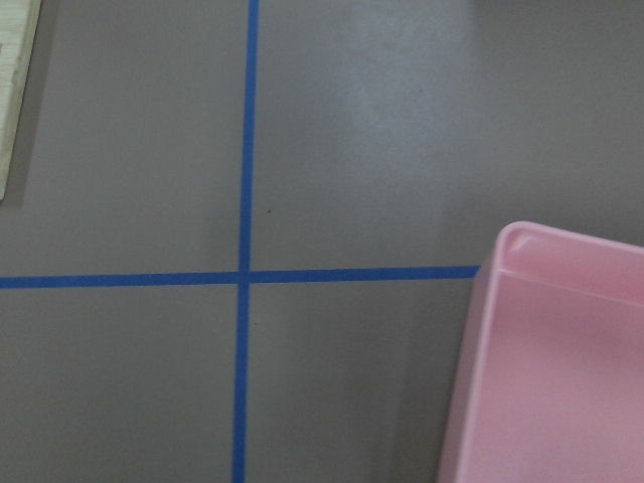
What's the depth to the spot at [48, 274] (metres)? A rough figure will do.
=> 0.41
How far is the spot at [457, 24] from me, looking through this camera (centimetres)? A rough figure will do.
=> 43
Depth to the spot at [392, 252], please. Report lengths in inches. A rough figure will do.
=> 15
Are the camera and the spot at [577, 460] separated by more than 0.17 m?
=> Yes.
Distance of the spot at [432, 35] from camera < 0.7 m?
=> Yes.
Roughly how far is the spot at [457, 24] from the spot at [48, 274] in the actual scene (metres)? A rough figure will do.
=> 0.43
